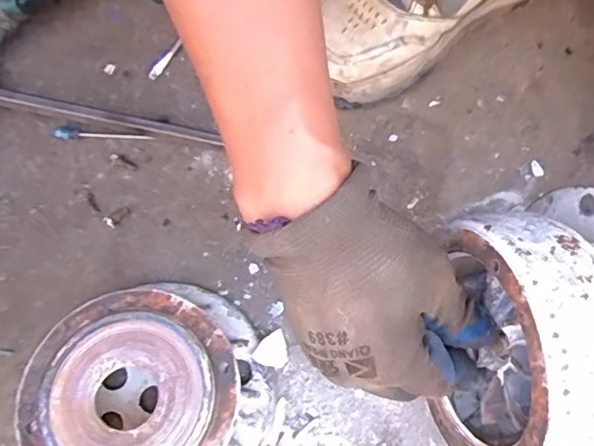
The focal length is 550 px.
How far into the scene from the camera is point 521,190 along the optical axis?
0.43m

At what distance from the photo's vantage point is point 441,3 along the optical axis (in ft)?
1.37

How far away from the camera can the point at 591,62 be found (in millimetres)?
460

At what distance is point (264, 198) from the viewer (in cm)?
25.6

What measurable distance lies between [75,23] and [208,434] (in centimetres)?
39.6

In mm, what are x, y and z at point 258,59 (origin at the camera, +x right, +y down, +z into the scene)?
(-15, -70, 247)

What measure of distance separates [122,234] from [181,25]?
0.24 meters

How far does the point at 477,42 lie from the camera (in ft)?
1.57

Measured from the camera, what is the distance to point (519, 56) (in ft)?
1.54

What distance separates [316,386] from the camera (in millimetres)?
397

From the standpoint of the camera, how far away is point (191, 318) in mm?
377

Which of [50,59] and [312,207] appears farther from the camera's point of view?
[50,59]

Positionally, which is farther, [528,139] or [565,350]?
[528,139]

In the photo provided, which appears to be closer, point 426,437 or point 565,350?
point 565,350

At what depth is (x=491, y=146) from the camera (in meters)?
0.45

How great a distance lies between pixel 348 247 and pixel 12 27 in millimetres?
424

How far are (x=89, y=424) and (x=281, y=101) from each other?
0.24m

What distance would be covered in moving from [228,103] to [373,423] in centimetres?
24.7

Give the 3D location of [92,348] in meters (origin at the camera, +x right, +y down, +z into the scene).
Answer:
(-0.131, 0.082, 0.374)

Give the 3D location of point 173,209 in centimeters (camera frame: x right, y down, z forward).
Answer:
(-9.6, -1.0, 46.2)

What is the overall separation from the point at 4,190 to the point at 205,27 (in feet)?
1.02

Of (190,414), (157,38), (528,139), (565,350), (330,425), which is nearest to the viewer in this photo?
(565,350)

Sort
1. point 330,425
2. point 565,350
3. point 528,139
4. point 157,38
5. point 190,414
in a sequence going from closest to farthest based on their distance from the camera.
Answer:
point 565,350, point 190,414, point 330,425, point 528,139, point 157,38
